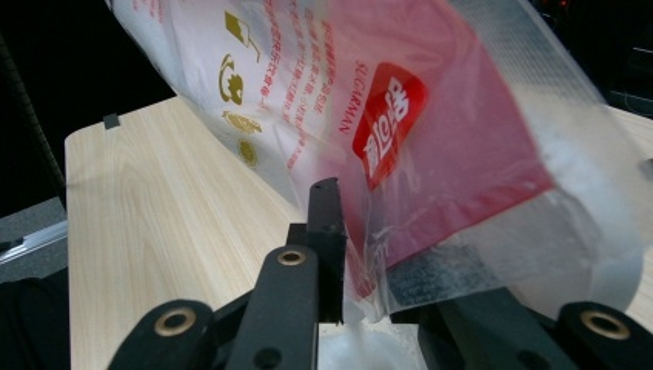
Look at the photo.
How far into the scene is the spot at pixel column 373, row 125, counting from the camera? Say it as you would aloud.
Nine centimetres.

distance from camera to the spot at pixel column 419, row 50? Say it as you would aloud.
Seven centimetres.

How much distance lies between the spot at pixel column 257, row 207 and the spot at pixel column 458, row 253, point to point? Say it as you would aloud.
Twenty-nine centimetres.

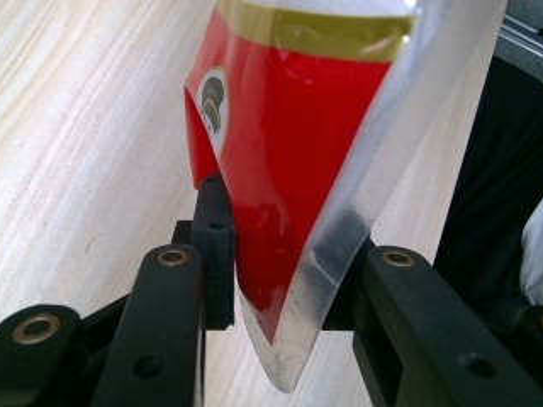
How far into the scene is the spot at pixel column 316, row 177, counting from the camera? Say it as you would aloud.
Seven centimetres.

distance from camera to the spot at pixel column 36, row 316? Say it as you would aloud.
Six centimetres.

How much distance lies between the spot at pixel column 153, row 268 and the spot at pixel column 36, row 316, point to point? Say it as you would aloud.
Two centimetres.

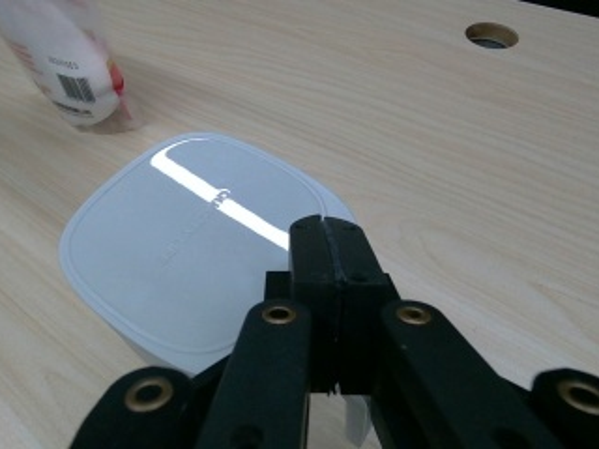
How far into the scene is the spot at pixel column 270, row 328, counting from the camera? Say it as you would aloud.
Seven centimetres.

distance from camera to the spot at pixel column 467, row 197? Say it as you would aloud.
Twenty-eight centimetres.

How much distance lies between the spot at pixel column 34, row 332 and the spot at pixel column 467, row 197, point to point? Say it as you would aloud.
Twenty-eight centimetres.

